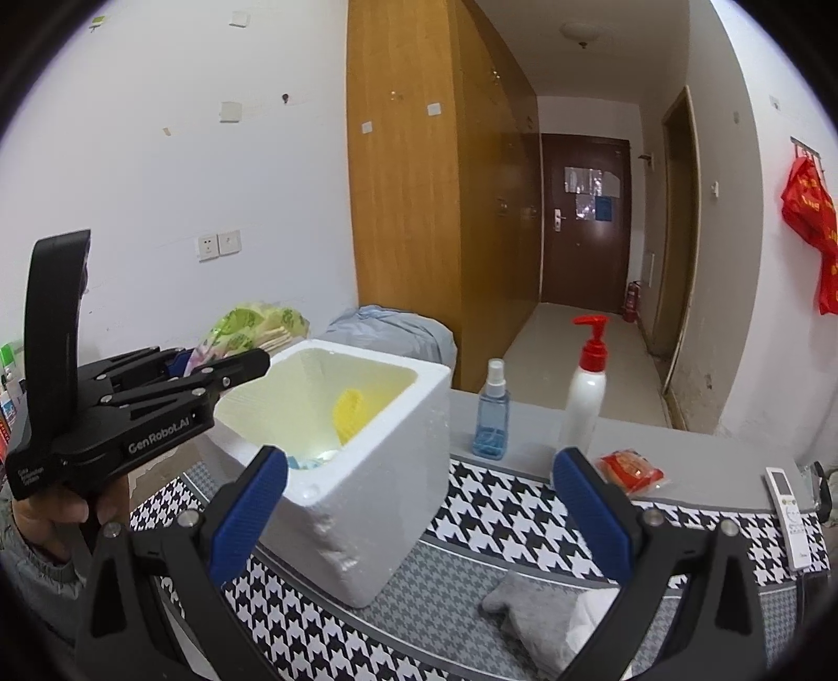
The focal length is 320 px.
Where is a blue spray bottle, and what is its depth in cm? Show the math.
Location: (491, 414)
Opposite edges: (477, 406), (508, 411)
Size in the image = √((508 - 477)² + (411 - 406)²) = 31 px
Physical size ≈ 3.8 cm
Depth = focal length × physical size / size in the image = 320 × 3.8 / 31 = 39.2 cm
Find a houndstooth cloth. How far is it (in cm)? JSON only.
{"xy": [503, 519], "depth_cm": 30.1}
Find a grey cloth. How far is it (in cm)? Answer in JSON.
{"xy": [529, 608], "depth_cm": 17.2}
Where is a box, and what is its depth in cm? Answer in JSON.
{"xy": [367, 498], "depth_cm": 18.5}
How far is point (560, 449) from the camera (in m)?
0.309
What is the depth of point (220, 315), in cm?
101.1
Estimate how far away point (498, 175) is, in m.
1.647
